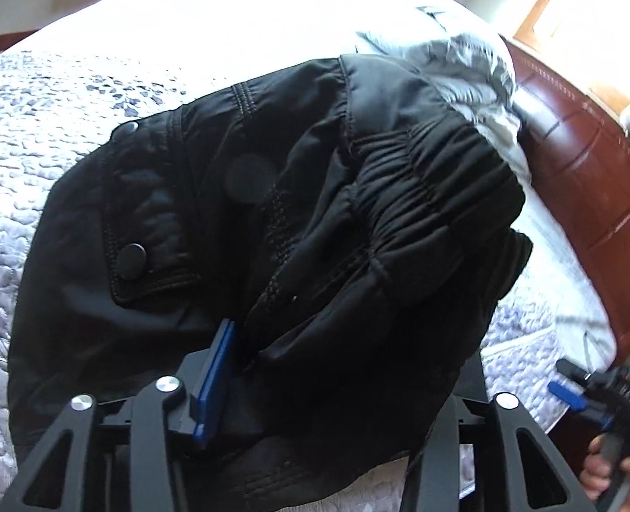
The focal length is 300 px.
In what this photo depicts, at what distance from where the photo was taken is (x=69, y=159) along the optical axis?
0.796 ft

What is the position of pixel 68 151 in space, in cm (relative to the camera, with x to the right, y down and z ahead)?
(-28.5, -12.1, 24.9)

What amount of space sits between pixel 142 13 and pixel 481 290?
126.1 cm

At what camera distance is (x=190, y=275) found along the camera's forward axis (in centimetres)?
12.0

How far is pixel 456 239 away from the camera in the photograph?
2.73 inches

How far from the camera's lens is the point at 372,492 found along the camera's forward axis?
19.4cm

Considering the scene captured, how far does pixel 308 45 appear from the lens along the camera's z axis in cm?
102.0

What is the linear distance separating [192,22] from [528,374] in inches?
51.90

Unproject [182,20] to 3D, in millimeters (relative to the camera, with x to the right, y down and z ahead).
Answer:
(-453, -833, 750)

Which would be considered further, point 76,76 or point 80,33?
point 80,33

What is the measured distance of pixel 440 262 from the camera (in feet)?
0.23

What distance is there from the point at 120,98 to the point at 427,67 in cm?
99.9

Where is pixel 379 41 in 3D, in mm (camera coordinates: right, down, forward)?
(275, -855, 976)

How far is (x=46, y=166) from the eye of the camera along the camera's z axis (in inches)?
8.75

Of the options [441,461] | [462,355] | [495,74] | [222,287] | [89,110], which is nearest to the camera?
[441,461]

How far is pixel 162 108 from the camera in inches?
15.06

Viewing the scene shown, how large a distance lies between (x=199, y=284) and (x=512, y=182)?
118 millimetres

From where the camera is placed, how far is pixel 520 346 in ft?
1.29

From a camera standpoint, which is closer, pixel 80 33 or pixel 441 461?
pixel 441 461

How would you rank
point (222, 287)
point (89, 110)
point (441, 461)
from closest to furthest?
point (441, 461) < point (222, 287) < point (89, 110)

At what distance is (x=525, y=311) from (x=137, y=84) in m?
0.79

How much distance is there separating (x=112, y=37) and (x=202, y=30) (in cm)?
32.1

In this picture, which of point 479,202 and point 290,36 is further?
point 290,36
